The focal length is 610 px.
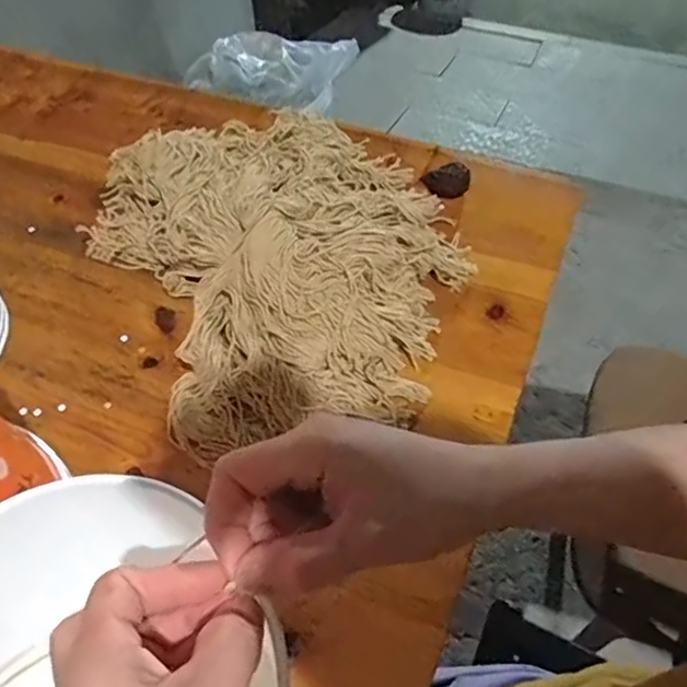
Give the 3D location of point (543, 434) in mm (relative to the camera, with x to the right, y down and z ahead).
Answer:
(400, 183, 1229)

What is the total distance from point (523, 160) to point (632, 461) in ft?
6.175

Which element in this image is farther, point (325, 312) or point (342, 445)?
point (325, 312)

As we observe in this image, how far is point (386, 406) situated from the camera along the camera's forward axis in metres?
0.438

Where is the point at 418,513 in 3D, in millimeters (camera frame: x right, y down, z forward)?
(30, 67, 242)

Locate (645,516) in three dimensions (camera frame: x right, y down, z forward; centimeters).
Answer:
(15.4, 8.8, 31.1)

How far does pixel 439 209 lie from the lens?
22.12 inches

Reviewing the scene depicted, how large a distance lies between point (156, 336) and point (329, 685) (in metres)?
0.282

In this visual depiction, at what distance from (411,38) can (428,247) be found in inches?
93.27

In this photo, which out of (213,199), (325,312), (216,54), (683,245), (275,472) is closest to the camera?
(275,472)

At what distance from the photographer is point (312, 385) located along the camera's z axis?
433 mm

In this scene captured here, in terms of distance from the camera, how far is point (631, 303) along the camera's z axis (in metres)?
1.426

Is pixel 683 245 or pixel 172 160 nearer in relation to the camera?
pixel 172 160

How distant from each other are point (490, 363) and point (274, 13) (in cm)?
141.6

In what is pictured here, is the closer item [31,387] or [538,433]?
[31,387]

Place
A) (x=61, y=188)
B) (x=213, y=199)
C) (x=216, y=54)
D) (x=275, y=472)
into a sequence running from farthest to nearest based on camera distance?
(x=216, y=54) → (x=61, y=188) → (x=213, y=199) → (x=275, y=472)

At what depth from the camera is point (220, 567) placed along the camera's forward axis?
0.239m

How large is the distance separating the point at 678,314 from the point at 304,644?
1332 millimetres

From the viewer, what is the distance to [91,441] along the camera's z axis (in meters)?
0.433

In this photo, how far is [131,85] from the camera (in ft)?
2.289

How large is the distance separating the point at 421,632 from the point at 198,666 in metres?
0.198

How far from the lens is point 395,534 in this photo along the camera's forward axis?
0.774 feet

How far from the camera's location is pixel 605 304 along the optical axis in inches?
56.22
